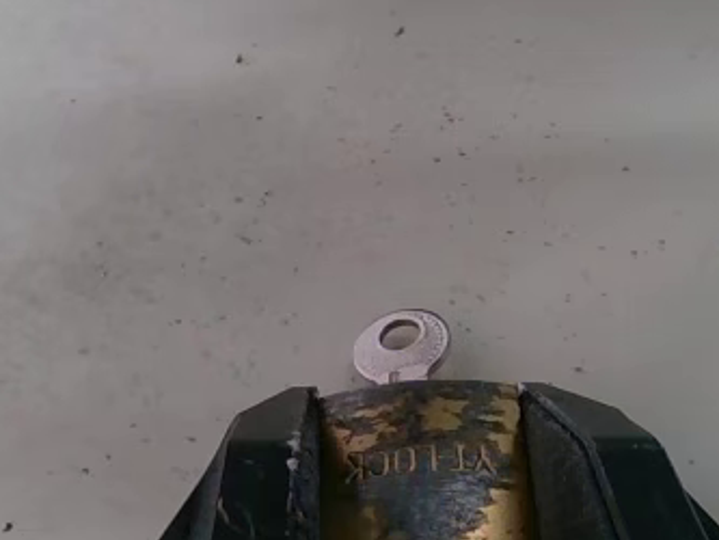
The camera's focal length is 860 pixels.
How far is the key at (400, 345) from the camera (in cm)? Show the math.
Physical span ≈ 1.3 cm
Edges: (352, 351), (450, 340)
Apparent span = √((450 - 352)² + (351 - 340)²) = 99 px
Depth = focal length · physical span / apparent span = 860 · 1.3 / 99 = 11.3 cm
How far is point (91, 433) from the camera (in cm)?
11.5
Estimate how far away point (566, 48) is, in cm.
14.7
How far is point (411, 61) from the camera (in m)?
0.151
